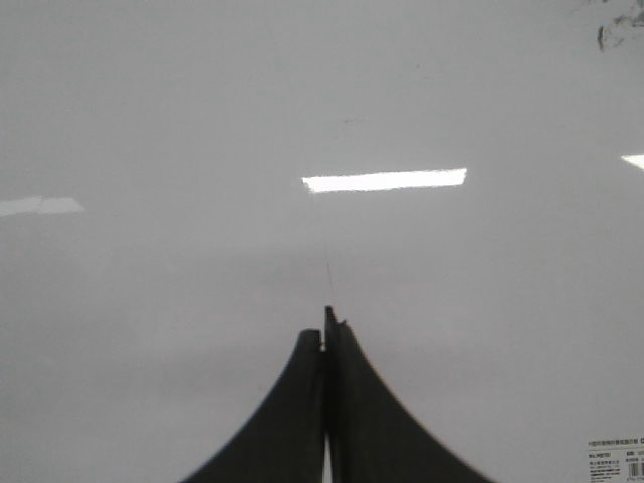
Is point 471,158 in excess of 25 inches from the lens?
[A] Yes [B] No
[B]
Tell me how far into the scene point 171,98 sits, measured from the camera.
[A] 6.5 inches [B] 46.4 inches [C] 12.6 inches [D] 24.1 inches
[C]
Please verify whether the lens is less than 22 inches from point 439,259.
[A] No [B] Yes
[B]
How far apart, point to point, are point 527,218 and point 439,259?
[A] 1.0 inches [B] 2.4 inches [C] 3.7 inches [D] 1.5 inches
[B]
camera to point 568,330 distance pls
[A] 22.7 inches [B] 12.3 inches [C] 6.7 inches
[B]
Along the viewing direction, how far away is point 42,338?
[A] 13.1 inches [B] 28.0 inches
[A]
